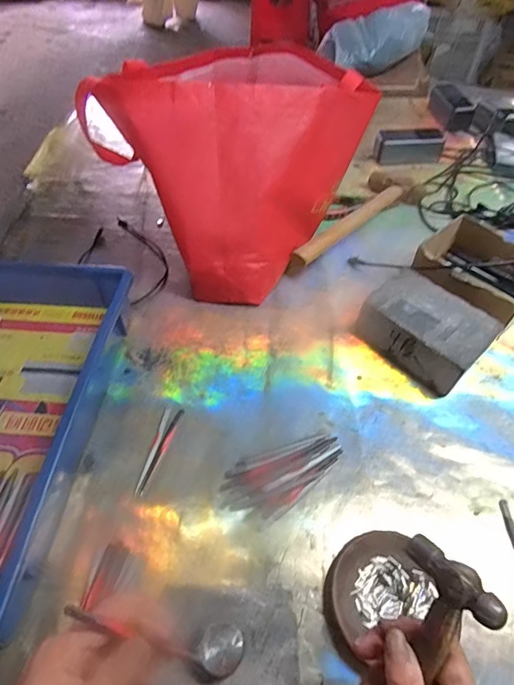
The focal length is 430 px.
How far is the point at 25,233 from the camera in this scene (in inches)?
29.40

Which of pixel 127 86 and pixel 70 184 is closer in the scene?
pixel 127 86

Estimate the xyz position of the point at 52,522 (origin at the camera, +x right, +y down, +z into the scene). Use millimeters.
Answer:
(-208, 184, 441)

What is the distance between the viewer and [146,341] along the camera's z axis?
0.593 m

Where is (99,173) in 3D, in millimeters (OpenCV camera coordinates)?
(-319, -344, 876)

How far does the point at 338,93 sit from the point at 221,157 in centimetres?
18.3

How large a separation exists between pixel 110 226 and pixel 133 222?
4.0 cm

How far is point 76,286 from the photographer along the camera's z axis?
1.995 ft

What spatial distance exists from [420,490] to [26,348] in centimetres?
52.1

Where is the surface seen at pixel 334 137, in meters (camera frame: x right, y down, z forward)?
(0.106, -0.280, 0.590)

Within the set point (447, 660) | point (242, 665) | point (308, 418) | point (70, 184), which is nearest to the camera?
point (447, 660)

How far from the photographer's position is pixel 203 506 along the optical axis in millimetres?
457

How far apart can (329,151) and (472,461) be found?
0.435m

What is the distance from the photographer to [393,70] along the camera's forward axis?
1.537 meters

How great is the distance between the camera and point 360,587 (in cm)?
40.4

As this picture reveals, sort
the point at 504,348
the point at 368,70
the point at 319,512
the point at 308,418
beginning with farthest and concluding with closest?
1. the point at 368,70
2. the point at 504,348
3. the point at 308,418
4. the point at 319,512

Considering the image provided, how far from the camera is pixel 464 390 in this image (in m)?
0.547

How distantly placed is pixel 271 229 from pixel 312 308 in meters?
0.127

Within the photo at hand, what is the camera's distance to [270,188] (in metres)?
0.574

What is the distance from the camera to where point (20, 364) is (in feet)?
1.852

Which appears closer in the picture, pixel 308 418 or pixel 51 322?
pixel 308 418

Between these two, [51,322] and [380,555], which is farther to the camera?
[51,322]

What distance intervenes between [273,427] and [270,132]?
1.224 feet
